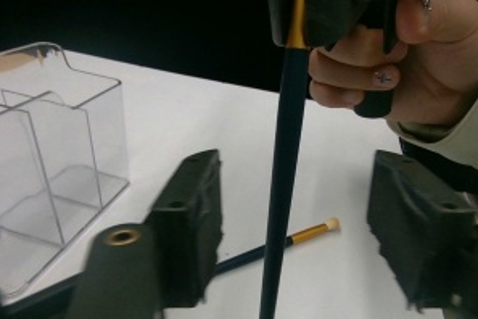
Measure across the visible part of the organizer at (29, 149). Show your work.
Physical size ≈ 15.4 cm
Opposite edges: (29, 45), (29, 282)
Size in the image = 282 - 45 = 237 px
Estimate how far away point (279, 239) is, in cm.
11.3
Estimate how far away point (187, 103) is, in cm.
43.4
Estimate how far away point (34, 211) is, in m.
0.193
